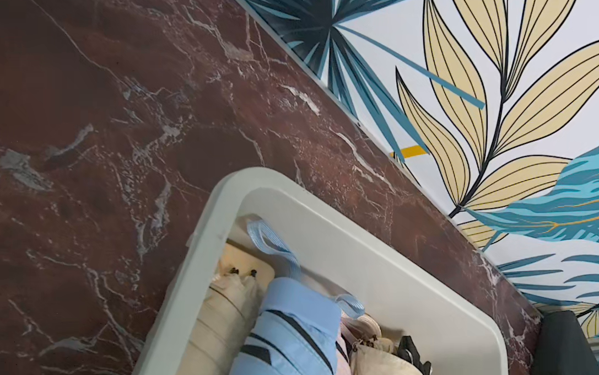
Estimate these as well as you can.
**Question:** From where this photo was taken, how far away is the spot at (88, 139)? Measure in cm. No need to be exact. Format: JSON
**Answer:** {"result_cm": 33}

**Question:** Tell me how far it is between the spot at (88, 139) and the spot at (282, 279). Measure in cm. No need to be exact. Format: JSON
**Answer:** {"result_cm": 19}

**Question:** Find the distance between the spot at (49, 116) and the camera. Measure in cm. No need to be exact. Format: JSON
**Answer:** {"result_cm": 33}

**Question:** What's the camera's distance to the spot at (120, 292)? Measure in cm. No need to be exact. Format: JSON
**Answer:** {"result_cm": 30}

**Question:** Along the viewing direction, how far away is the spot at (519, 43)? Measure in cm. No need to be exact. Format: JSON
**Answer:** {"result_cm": 43}

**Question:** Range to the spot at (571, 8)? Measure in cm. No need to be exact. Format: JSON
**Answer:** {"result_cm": 38}

